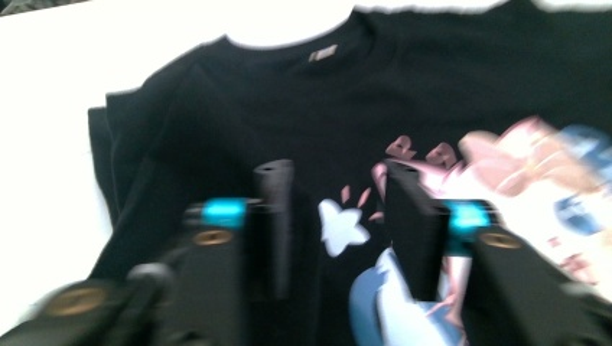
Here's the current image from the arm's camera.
Q1. Of the spot at x=145, y=216 and the spot at x=315, y=103, which lies nearer to the camera? Tell me briefly.
A1. Closer: the spot at x=145, y=216

Q2. How far apart, point to point, are the spot at x=419, y=137 and the spot at x=527, y=126? Roughly is fine. Answer in a sentence.
A2. The distance is about 8cm.

Q3. Which is nearer to the camera, would you say: the spot at x=539, y=231 or the spot at x=423, y=193? Tell me briefly.
A3. The spot at x=423, y=193, I think.

Q4. Give me the depth of the spot at x=419, y=137. Roughly is fine. Answer in a sentence.
A4. The spot at x=419, y=137 sits about 18cm away.

Q5. Please report the distance between the lens and the spot at x=527, y=126. Roughly is fine. Tell me briefly.
A5. 20cm, roughly.

